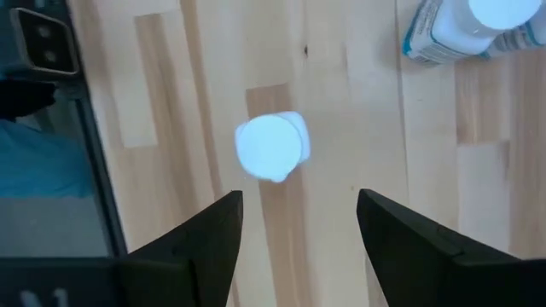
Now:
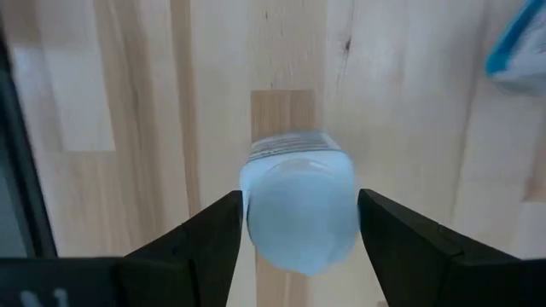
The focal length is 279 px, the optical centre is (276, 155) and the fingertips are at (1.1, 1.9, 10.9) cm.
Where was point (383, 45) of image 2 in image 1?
[330, 44]
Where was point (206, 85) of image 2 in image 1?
[214, 90]
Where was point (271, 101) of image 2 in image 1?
[260, 95]
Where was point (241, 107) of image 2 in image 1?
[240, 102]
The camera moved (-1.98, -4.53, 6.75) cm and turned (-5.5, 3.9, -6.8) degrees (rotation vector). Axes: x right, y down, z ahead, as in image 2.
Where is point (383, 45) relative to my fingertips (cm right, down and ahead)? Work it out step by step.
Same point in image 1: (330, 44)
Lens distortion: small
Corrected for the turn = (330, 44) rotated by (5.5, -3.9, 6.8) degrees = (327, 20)
Parallax in x = 327 - 383 = -56 px
Pixels from centre = 327 - 276 = 51 px
Depth = (focal length · move right - pixels from centre · move ahead) / parallax = (279 · (-1.98) - 51 · 6.75) / (-56) = (-552.42 - 344.25) / (-56) = -896.67 / (-56) = 16.0 cm
Right of the camera = (x - centre x) · depth / focal length = (383 - 276) · 16.0 / 279 = 6.1 cm
Down from the camera = (y - centre y) · depth / focal length = (45 - 155) · 16.0 / 279 = -6.3 cm
Offset = (right, down, depth) - fingertips = (6.1, -6.3, 16.0) - (1.1, 1.9, 10.9) = (5.0, -8.2, 5.1) cm
Between the fingers? no
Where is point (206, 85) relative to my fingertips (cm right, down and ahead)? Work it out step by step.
Same point in image 1: (214, 90)
Lens distortion: small
Corrected for the turn = (214, 90) rotated by (5.5, -3.9, 6.8) degrees = (202, 51)
Parallax in y = 51 - 85 = -34 px
Pixels from centre = 51 - 155 = -104 px
Depth = (focal length · move down - pixels from centre · move ahead) / parallax = (279 · (-4.53) - (-104) · 6.75) / (-34) = (-1263.87 - (-702)) / (-34) = -561.87 / (-34) = 16.5 cm
Right of the camera = (x - centre x) · depth / focal length = (206 - 276) · 16.5 / 279 = -4.1 cm
Down from the camera = (y - centre y) · depth / focal length = (85 - 155) · 16.5 / 279 = -4.1 cm
Offset = (right, down, depth) - fingertips = (-4.1, -4.1, 16.5) - (1.1, 1.9, 10.9) = (-5.2, -6.0, 5.6) cm
Between the fingers? no
